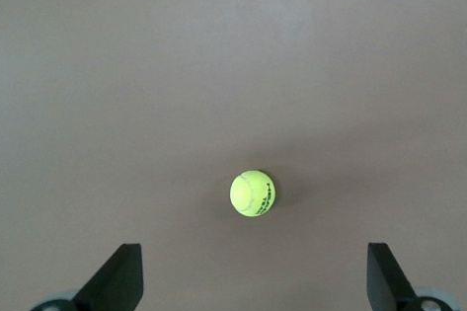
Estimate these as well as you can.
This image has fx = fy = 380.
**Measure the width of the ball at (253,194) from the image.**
about 6.8 cm

